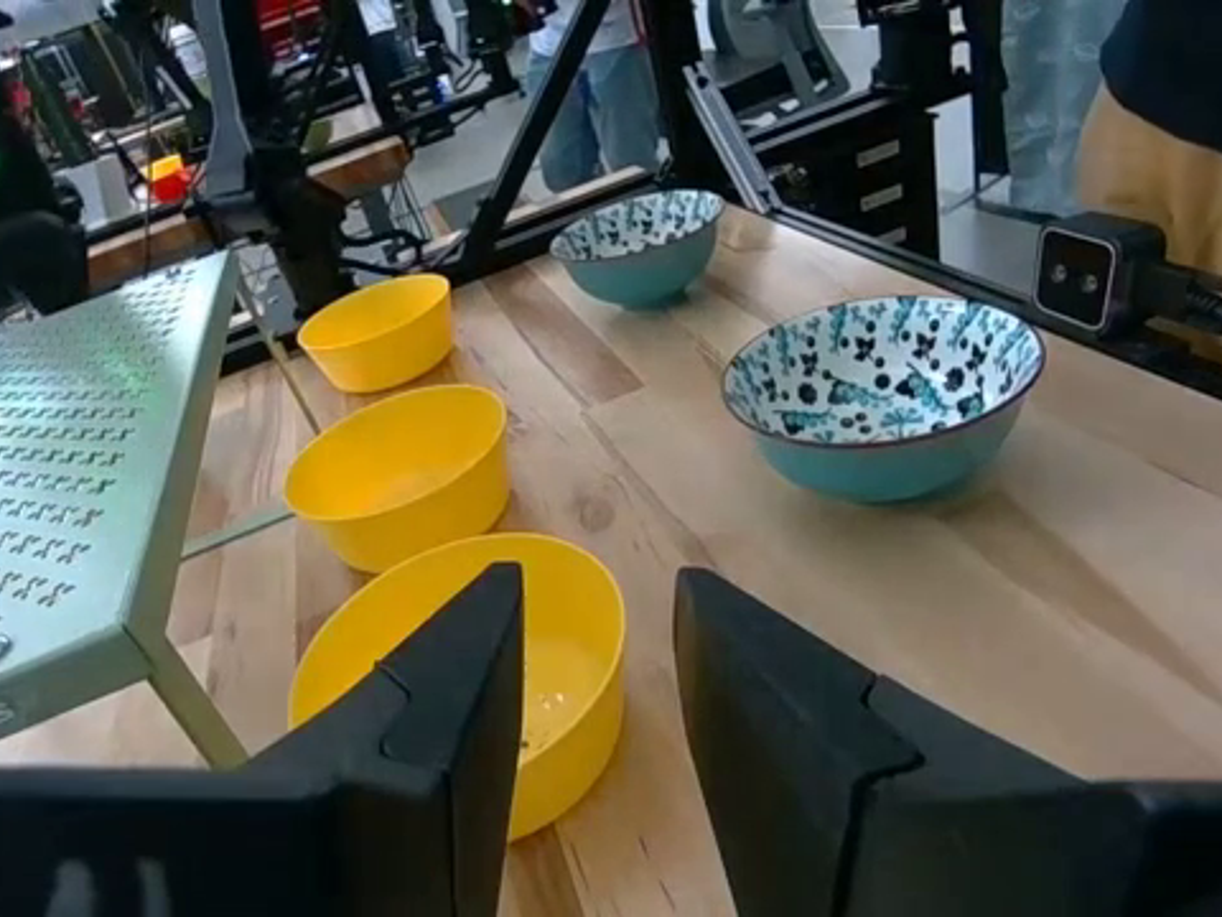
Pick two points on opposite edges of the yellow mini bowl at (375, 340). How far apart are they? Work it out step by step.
Real size ~ 10.8 cm
Edge pixels: (313, 363), (450, 309)
Size in pixels = sqrt((450 - 313)**2 + (363 - 309)**2) = 147 px
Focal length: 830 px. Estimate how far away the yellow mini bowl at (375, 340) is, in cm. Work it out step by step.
Distance from the camera = focal length * real size / size in pixels = 830 * 10.8 / 147 = 61.0 cm
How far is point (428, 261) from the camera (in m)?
0.796
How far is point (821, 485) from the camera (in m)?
0.334
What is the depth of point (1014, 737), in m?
0.253
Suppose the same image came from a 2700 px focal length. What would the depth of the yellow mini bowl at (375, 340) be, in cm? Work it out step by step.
Distance from the camera = focal length * real size / size in pixels = 2700 * 10.8 / 147 = 198.4 cm
